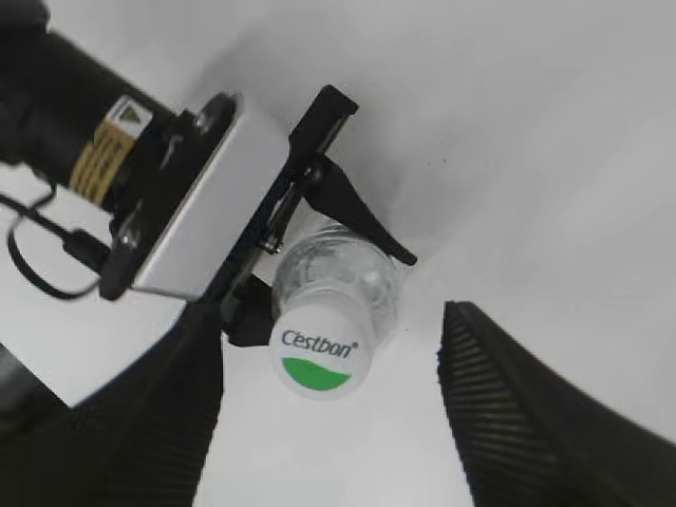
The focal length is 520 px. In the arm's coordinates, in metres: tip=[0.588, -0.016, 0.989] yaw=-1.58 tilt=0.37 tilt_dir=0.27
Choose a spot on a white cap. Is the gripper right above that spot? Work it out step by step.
White cap: pixel (322, 338)
Going straight down, the gripper lands at: (346, 308)
Error right in the image ≈ -0.007 m
Error up in the image ≈ -0.008 m
Image right, in the arm's axes = (cos(yaw), sin(yaw)) = (cos(-1.58), sin(-1.58)) = (-0.009, -1.000)
Image up, in the arm's axes = (-sin(yaw), cos(yaw)) = (1.000, -0.009)
Move = error right × image right + error up × image up = -0.007 × (-0.009, -1.000) + (-0.008) × (1.000, -0.009) = (-0.008, 0.007) m
Target = tip + move = (0.588, -0.016) + (-0.008, 0.007) = (0.580, -0.009) m
Distance to move = √((-0.008)² + 0.007²) = 0.011 m
Lined up (within 0.02 m)? 0.011 < 0.02, so yes
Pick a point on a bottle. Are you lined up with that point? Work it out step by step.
Bottle: pixel (336, 285)
Going straight down, the gripper lands at: (346, 308)
Error right in the image ≈ -0.004 m
Error up in the image ≈ 0.004 m
Image right, in the arm's axes = (cos(yaw), sin(yaw)) = (cos(-1.58), sin(-1.58)) = (-0.009, -1.000)
Image up, in the arm's axes = (-sin(yaw), cos(yaw)) = (1.000, -0.009)
Move = error right × image right + error up × image up = -0.004 × (-0.009, -1.000) + 0.004 × (1.000, -0.009) = (0.004, 0.004) m
Target = tip + move = (0.588, -0.016) + (0.004, 0.004) = (0.592, -0.012) m
Distance to move = √(0.004² + 0.004²) = 0.006 m
Lined up (within 0.02 m)? 0.006 < 0.02, so yes
